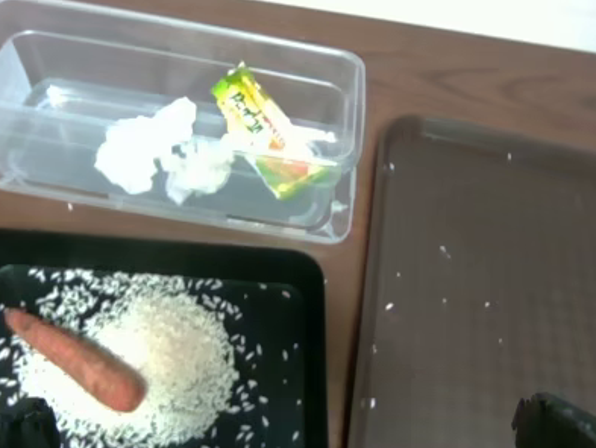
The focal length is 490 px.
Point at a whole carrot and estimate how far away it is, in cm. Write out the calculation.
Position in the image: (76, 359)
Endpoints: (63, 371), (86, 338)
Size in the image = √((86 - 63)² + (371 - 338)²) = 40 px
True size ≈ 2.7 cm
Depth = focal length · true size / size in the image = 490 · 2.7 / 40 = 33.1 cm
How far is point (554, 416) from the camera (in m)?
0.08
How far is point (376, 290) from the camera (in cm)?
42.1
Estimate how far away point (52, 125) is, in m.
0.35
